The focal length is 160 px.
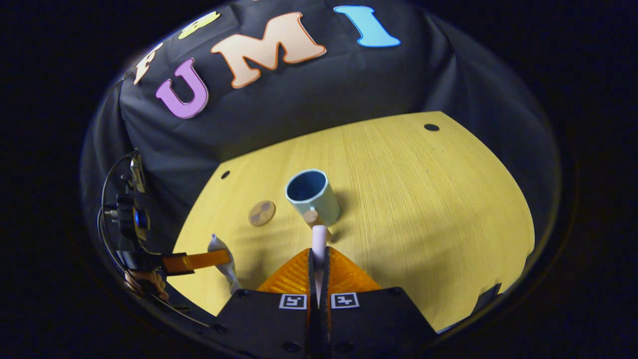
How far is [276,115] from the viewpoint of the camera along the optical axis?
1.853 feet

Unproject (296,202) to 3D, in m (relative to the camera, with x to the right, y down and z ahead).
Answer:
(-0.034, 0.031, 0.237)

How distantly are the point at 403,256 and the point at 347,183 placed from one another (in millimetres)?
215

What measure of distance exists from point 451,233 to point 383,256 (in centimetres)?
12.6

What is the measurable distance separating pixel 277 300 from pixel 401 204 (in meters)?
0.274

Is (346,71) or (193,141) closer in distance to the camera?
(346,71)

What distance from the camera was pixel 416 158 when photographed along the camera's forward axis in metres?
0.330

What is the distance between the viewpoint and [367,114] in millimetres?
546

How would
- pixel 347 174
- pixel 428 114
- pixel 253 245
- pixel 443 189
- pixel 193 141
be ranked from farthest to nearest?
pixel 193 141
pixel 428 114
pixel 347 174
pixel 253 245
pixel 443 189

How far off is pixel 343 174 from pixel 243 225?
29.6cm

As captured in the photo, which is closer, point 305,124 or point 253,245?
point 253,245

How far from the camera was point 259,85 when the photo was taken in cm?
46.0

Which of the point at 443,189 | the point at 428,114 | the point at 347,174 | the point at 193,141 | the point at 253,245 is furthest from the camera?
the point at 193,141

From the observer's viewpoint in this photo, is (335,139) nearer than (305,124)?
Yes

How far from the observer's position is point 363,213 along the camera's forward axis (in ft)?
0.949

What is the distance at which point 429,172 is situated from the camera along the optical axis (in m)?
0.287

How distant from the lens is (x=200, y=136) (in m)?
0.579

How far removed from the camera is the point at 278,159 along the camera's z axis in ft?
1.846

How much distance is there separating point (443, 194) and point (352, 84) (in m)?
0.492

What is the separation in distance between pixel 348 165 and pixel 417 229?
245mm

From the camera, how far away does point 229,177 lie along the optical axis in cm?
61.2

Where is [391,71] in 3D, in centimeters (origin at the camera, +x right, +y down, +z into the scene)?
(25.7, -45.7, 39.2)

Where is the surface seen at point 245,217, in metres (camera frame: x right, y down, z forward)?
(-0.200, 0.103, 0.395)
